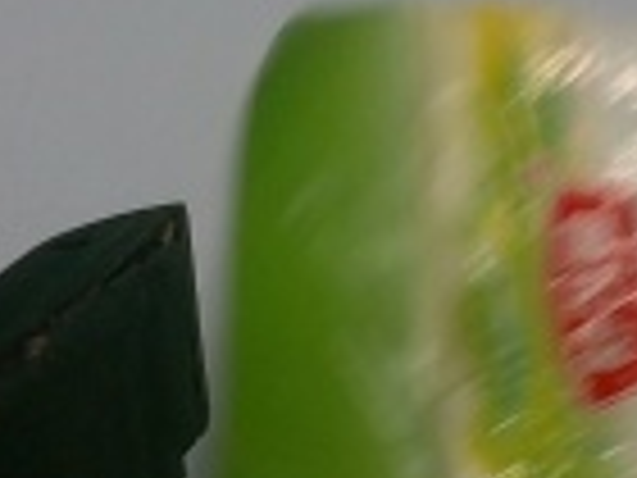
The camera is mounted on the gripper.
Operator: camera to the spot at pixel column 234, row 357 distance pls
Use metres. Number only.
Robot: 0.165
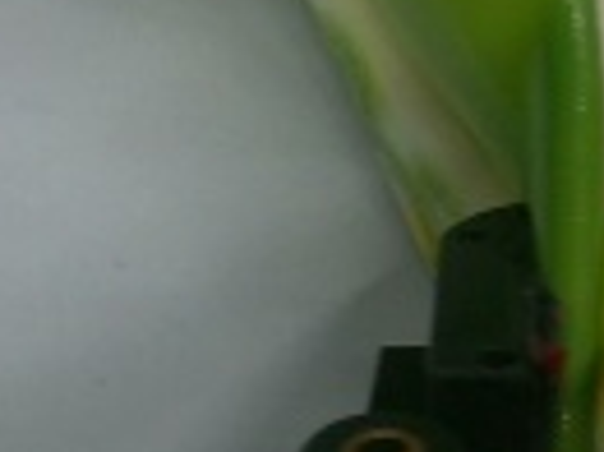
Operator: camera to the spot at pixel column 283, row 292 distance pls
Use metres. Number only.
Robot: 0.160
